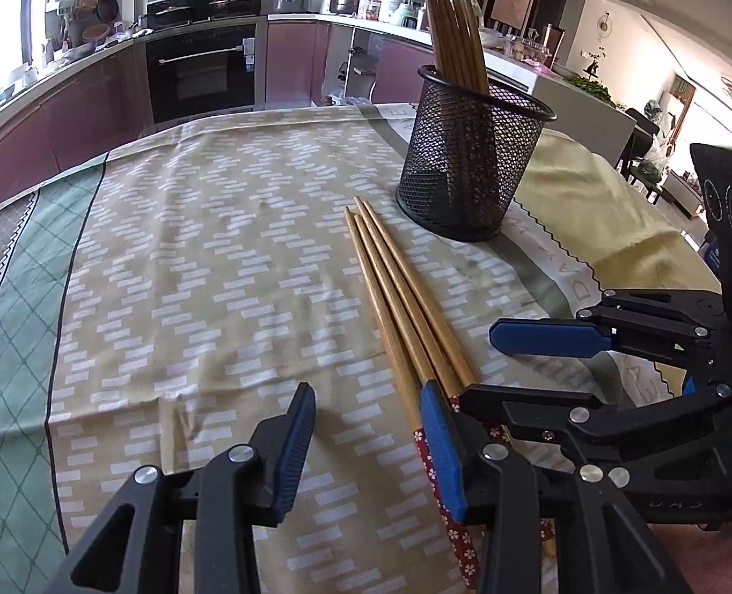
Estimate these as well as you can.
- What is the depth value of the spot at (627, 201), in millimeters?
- 339 mm.
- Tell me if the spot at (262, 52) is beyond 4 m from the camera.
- Nope.
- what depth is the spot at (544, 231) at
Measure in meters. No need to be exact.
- 0.24 m.
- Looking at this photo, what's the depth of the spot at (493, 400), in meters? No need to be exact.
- 0.12 m.
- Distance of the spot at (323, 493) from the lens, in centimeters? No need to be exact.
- 11 cm.
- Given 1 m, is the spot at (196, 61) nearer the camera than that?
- Nope.
